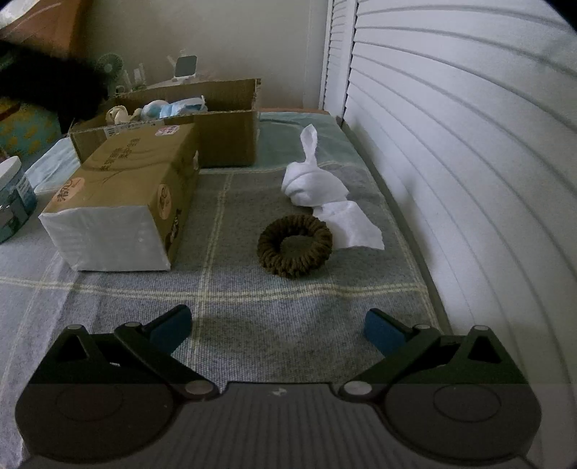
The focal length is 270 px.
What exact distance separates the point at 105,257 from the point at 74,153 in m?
0.329

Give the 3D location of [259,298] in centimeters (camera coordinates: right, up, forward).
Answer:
(-1.2, -3.1, 16.4)

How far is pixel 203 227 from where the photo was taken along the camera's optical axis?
0.680ft

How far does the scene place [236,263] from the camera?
0.600 ft

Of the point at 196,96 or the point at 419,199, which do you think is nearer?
the point at 419,199

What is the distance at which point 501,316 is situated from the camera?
0.107 meters

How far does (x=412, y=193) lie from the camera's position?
0.725 ft

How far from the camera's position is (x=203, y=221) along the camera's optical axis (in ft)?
0.695

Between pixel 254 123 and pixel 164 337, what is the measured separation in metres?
0.213

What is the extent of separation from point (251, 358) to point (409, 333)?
83 mm

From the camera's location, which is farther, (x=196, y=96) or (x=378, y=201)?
(x=196, y=96)

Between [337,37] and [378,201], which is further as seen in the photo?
[337,37]

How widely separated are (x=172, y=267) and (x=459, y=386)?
7.00 inches

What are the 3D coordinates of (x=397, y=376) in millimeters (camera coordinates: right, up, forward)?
(31, -34, 60)

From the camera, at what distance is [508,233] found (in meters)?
0.106

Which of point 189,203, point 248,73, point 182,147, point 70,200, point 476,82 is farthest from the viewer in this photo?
point 248,73

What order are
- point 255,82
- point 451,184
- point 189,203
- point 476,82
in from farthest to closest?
1. point 255,82
2. point 189,203
3. point 451,184
4. point 476,82

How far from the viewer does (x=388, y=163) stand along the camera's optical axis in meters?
0.271

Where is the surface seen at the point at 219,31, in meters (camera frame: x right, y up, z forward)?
(-0.203, 0.732, 0.676)

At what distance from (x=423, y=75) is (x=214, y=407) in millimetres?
260

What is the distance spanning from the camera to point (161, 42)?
0.672 meters

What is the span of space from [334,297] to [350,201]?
6.9 centimetres

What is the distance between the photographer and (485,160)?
12.0 cm
